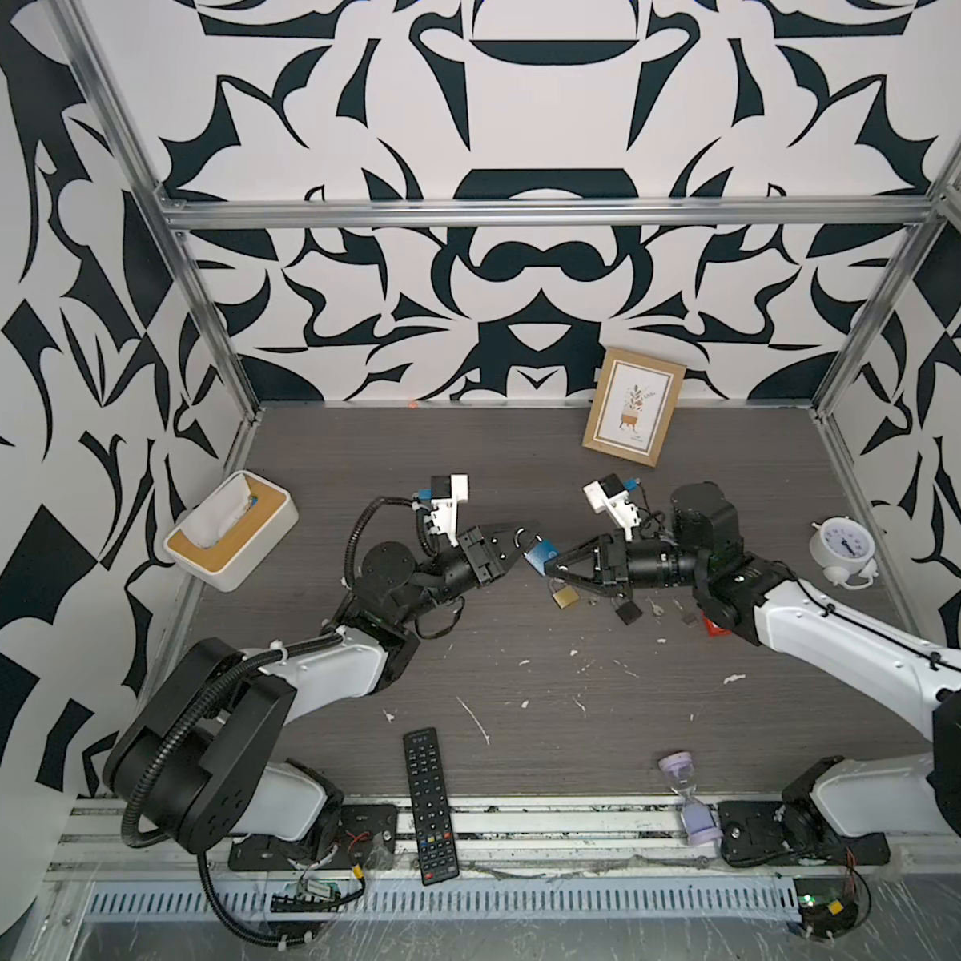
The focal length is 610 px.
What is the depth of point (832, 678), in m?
0.552
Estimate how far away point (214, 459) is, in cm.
117.5
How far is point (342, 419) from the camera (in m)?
1.234
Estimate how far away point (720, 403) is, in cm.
129.3
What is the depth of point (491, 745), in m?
0.833
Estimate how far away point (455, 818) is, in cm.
78.1
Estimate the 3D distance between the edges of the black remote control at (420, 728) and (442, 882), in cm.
17.5
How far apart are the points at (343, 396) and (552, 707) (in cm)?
75.8
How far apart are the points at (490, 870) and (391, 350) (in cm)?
87.0
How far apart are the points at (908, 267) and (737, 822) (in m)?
0.909
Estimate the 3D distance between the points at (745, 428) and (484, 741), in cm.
81.9
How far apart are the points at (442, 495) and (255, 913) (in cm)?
53.1
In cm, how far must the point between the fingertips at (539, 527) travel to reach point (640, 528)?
12.4
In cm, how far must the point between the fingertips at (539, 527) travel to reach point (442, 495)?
12.7
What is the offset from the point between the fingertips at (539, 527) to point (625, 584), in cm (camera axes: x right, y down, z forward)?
9.3, 5.7, -7.6
